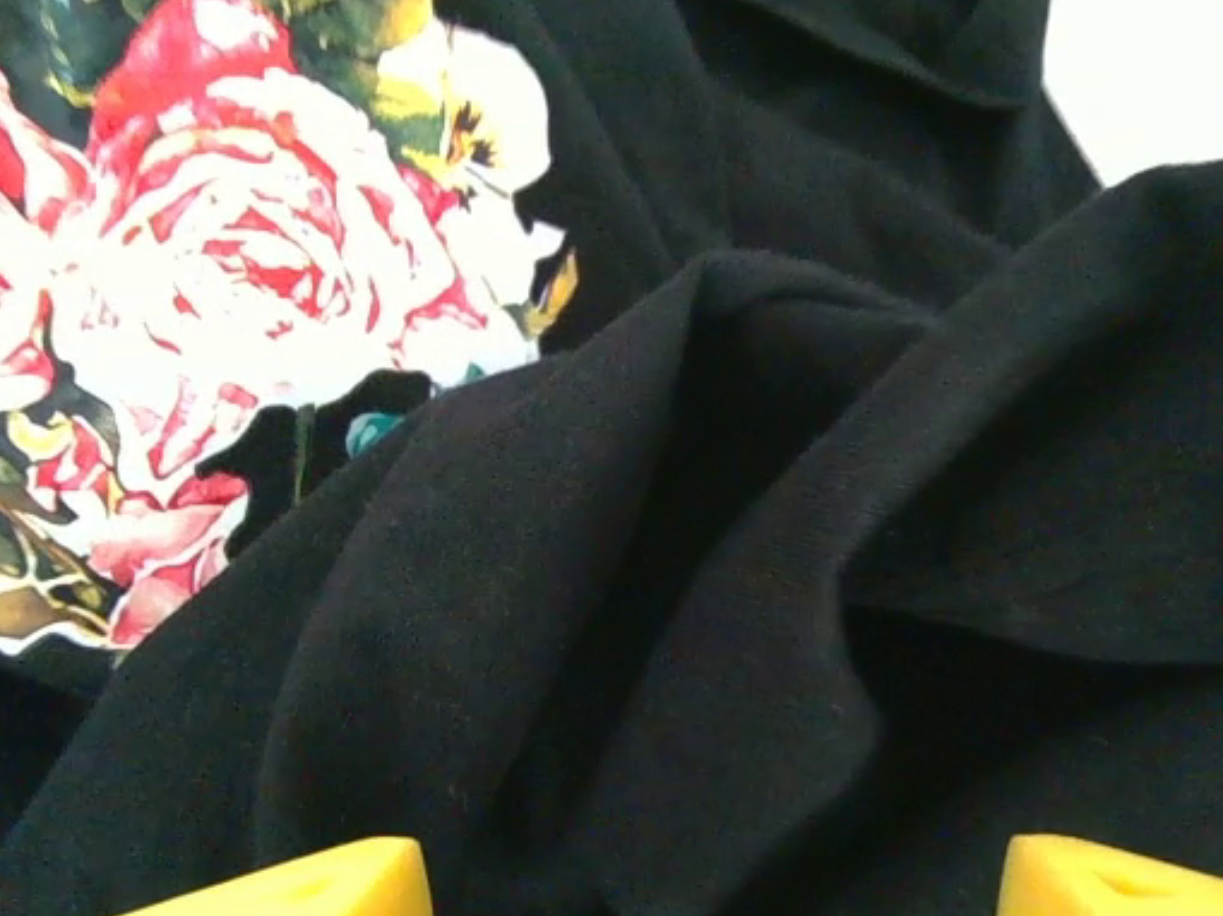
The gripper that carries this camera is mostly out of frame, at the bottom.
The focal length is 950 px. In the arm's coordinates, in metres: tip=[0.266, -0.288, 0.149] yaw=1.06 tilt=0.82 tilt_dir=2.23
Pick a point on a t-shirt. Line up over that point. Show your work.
T-shirt: at (594, 421)
Going straight down, the gripper lands at: (529, 852)
Error right in the image ~ -0.008 m (measured parallel to the ground, though from here the point appears right of the landing spot)
Error up in the image ~ 0.055 m
Image right, in the arm's axes = (cos(yaw), sin(yaw)) = (cos(1.06), sin(1.06)) = (0.489, 0.872)
Image up, in the arm's axes = (-sin(yaw), cos(yaw)) = (-0.872, 0.489)
Move = error right * image right + error up * image up = -0.008 * (0.489, 0.872) + 0.055 * (-0.872, 0.489) = (-0.052, 0.020) m
New position = tip + move = (0.266, -0.288) + (-0.052, 0.020) = (0.214, -0.268) m
Distance to move = sqrt((-0.052)**2 + 0.020**2) = 0.056 m
Lined up already (within 0.02 m)? 0.056 >= 0.02, so no
